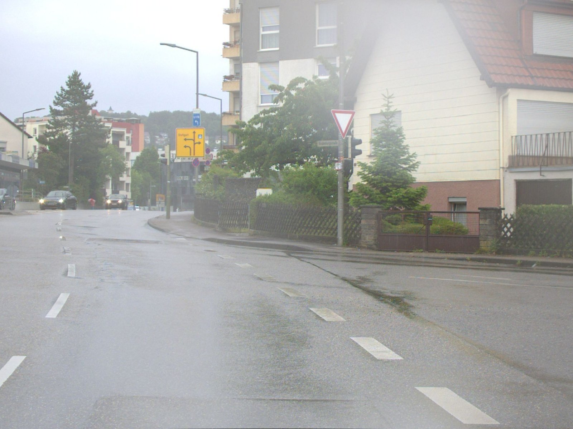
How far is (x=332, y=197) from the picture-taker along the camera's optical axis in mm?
36451

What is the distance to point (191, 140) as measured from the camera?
62.4 meters

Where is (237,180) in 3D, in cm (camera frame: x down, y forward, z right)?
(-147, 5315, -211)

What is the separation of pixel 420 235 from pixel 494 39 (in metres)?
6.58

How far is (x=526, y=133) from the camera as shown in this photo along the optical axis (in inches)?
1288

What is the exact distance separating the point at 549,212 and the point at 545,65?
6079 mm

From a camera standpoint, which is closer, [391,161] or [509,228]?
[509,228]

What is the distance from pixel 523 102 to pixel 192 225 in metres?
13.2

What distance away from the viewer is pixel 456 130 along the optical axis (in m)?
34.7

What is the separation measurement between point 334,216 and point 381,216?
180 cm

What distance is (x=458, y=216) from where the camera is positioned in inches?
1365

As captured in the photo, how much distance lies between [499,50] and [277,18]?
3275cm

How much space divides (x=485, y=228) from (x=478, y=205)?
2.28 feet

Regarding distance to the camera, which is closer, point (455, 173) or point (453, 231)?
point (453, 231)

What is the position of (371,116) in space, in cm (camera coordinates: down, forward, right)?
(-308, 3863, 266)

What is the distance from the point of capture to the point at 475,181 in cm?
3398

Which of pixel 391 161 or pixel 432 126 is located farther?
pixel 432 126

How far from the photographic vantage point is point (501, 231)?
28828 millimetres

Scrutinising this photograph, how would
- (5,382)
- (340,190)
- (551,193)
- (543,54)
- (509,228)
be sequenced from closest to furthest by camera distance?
1. (5,382)
2. (509,228)
3. (551,193)
4. (543,54)
5. (340,190)

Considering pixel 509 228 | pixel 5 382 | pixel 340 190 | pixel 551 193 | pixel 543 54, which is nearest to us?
pixel 5 382

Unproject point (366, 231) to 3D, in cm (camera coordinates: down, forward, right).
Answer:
(43, 3170, 206)

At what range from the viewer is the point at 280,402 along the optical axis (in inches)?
348

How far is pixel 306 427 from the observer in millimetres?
7991
